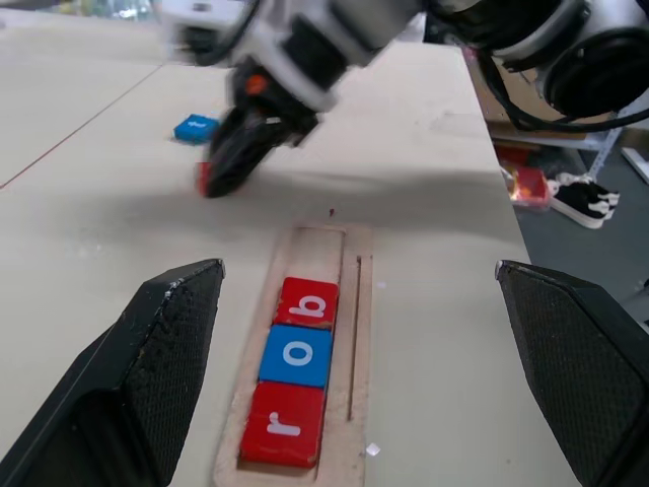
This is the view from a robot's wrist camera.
Input: For this image, determine the depth of point (224, 148).
Output: About 26.9 centimeters
Input: Find the pale wooden tray and give the pixel. Don't guess: give None if it isn't shown.
Output: (358, 303)
